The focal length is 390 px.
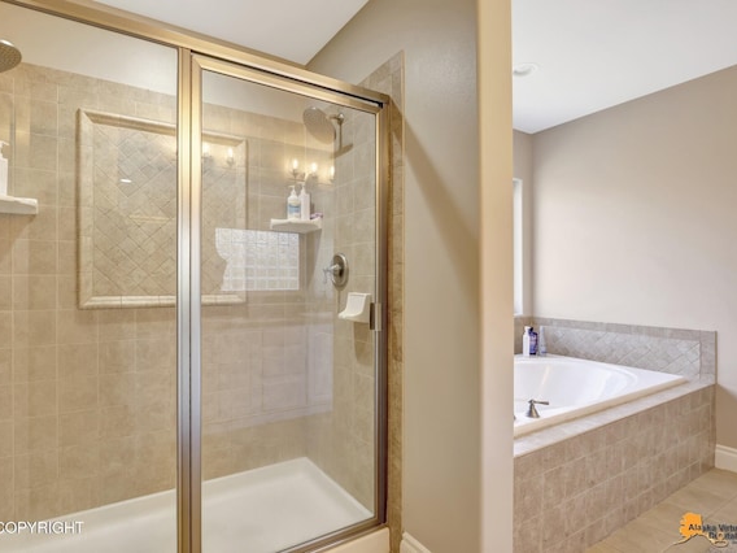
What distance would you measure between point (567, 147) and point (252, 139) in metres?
2.67

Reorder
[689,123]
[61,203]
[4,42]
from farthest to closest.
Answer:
[689,123] > [61,203] > [4,42]

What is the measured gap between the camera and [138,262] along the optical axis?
176 cm

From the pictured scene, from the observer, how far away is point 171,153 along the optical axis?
1.44m

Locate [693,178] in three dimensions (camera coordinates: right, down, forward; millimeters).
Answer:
(2115, -639, 2597)

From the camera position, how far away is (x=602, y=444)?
1.79 meters

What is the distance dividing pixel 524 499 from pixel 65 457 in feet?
6.44

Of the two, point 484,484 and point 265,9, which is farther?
point 265,9

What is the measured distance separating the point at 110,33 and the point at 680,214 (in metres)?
3.27

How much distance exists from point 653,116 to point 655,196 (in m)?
0.57

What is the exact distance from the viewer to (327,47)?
2216mm

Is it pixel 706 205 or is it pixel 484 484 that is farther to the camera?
pixel 706 205

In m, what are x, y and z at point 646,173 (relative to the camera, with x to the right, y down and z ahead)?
(1.96, -0.73, 2.81)

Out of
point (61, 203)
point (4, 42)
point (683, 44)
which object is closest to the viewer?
point (4, 42)

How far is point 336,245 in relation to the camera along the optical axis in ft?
6.24

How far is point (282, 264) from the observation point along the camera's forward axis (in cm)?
186

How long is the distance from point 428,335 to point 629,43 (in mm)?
2060

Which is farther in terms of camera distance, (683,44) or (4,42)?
(683,44)

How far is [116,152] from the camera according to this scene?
1.73 metres

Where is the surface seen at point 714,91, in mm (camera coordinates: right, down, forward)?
(2171, -1163, 2509)

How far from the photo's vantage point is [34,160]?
1594 mm

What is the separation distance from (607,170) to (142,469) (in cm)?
357

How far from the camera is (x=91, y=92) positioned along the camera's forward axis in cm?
167
